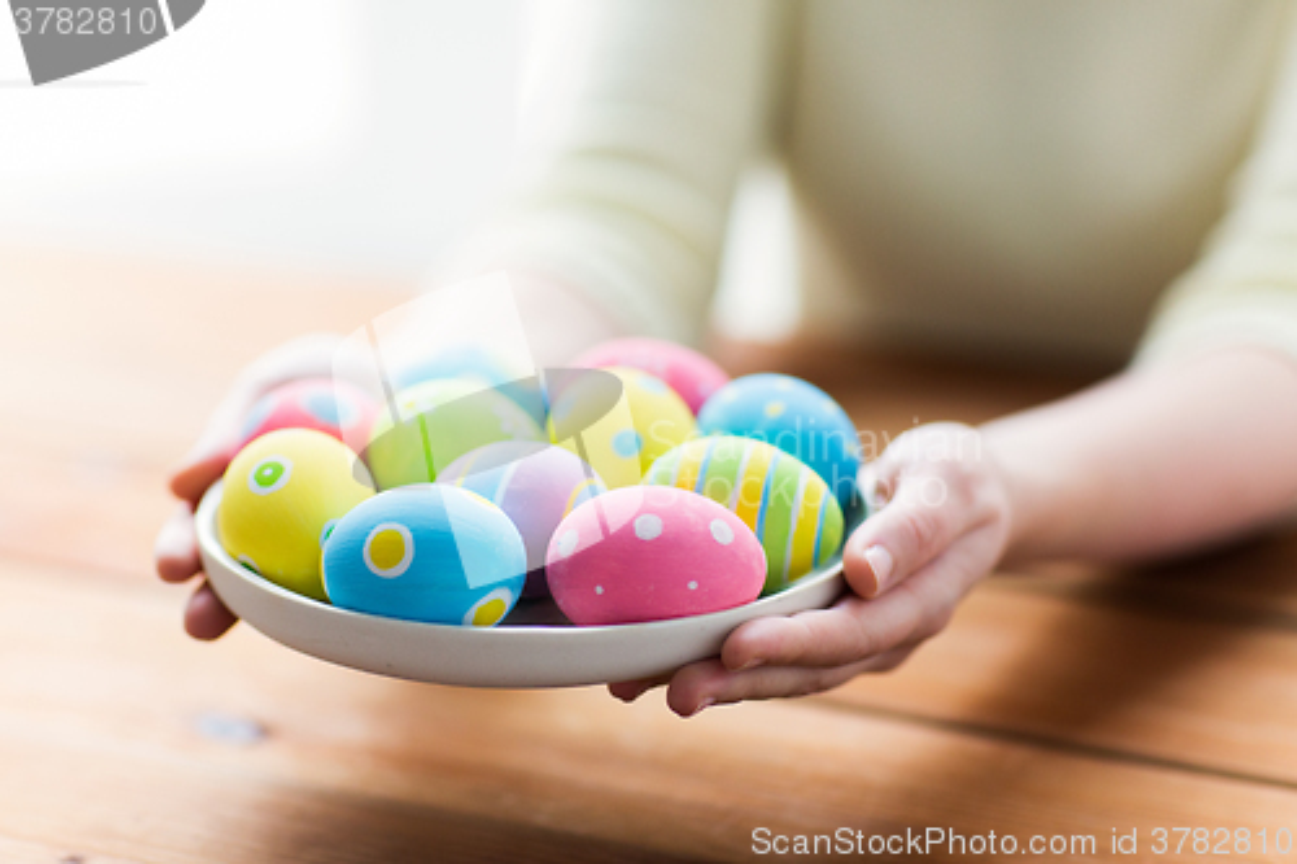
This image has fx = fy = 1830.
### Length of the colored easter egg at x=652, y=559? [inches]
About 2.3 inches, I think.

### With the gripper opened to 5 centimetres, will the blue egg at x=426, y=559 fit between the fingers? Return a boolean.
true

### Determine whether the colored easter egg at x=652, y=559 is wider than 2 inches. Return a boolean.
false

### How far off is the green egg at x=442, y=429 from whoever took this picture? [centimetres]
About 56.4 centimetres.

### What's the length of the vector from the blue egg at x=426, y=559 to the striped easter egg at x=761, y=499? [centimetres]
I get 10.5 centimetres.

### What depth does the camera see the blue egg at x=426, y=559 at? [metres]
I'd estimate 0.486 metres.

